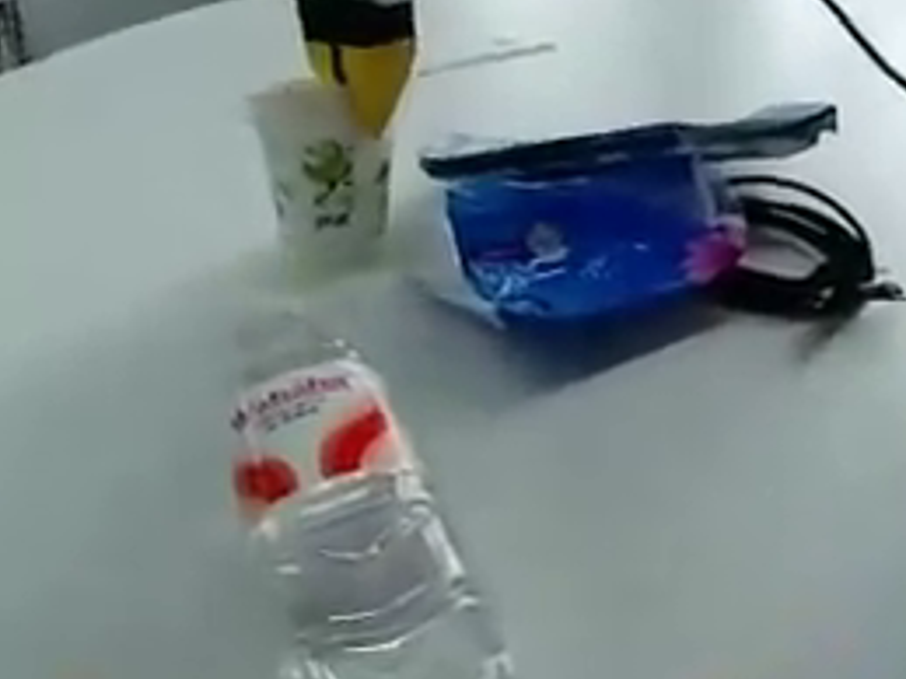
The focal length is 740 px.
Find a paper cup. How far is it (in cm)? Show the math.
Location: (327, 166)
Endpoints: (271, 186), (389, 157)
Size in pixels = sqrt((389 - 271)^2 + (186 - 157)^2) = 122 px
True size: about 5.7 cm
Depth = focal length * true size / size in pixels = 740 * 5.7 / 122 = 34.6 cm
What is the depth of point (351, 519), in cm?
17.5
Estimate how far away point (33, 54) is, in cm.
104.5
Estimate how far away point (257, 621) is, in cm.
21.7
